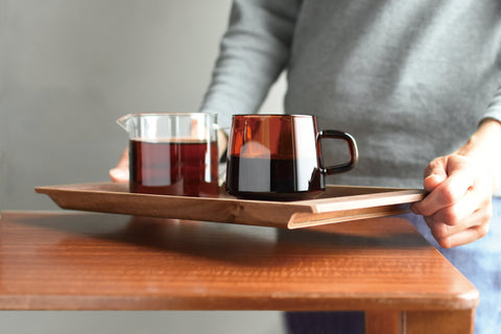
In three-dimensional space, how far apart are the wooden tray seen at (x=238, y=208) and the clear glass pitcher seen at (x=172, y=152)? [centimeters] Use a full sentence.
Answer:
A string stretched from the wooden tray seen at (x=238, y=208) to the clear glass pitcher seen at (x=172, y=152) would measure 13.8cm.
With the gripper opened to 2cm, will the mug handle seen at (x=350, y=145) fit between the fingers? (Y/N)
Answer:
N
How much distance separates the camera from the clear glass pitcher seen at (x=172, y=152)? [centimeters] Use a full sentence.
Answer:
From the viewpoint of this photo, the clear glass pitcher seen at (x=172, y=152) is 81.6cm away.
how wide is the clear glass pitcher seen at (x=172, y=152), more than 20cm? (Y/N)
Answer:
N
